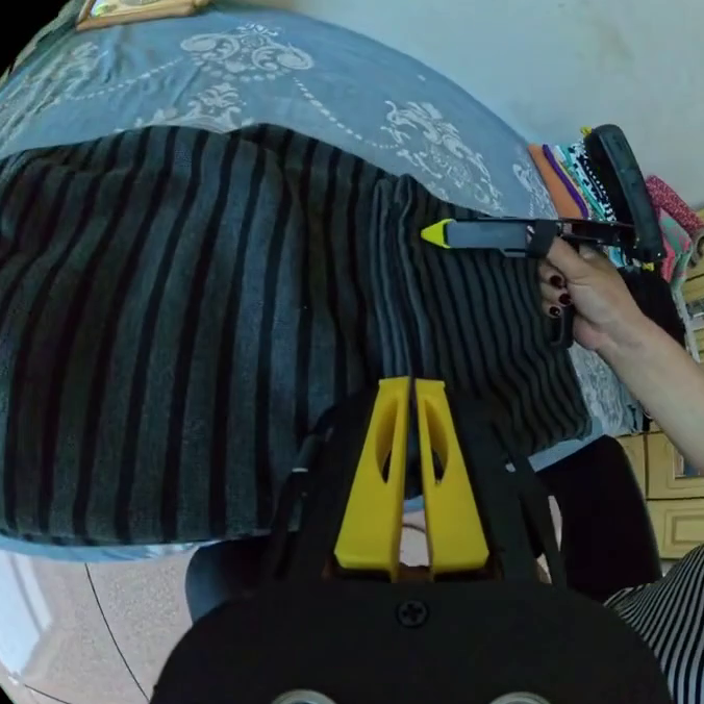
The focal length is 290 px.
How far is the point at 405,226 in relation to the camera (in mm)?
333

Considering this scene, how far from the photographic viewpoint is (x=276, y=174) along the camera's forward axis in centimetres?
25.8

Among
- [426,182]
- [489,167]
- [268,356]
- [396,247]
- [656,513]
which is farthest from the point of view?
[656,513]

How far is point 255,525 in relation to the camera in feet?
0.586

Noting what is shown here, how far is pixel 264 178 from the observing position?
250 mm

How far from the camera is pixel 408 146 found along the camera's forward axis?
0.463m

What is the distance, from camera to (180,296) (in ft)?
0.686

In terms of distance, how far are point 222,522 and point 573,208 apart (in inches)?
44.18

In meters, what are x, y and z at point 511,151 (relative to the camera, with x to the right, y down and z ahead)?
(0.463, -0.661, 0.727)

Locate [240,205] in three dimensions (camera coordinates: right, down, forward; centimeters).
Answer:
(-10.3, -13.0, 24.2)

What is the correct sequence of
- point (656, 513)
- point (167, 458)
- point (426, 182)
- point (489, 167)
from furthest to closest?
point (656, 513) → point (489, 167) → point (426, 182) → point (167, 458)

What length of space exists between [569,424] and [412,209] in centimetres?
38.5

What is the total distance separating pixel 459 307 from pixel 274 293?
0.727 ft

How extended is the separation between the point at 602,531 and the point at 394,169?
788mm

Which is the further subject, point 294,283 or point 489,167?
point 489,167

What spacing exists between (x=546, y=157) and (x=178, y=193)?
1121mm

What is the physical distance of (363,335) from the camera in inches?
10.97

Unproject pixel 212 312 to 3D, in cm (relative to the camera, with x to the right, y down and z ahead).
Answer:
(-10.8, -3.2, 21.8)

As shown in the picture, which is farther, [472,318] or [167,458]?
[472,318]

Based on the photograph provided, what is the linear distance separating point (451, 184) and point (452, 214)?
172 millimetres

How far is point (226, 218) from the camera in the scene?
23.7 centimetres

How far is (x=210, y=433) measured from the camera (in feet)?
0.626

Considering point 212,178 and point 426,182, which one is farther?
point 426,182
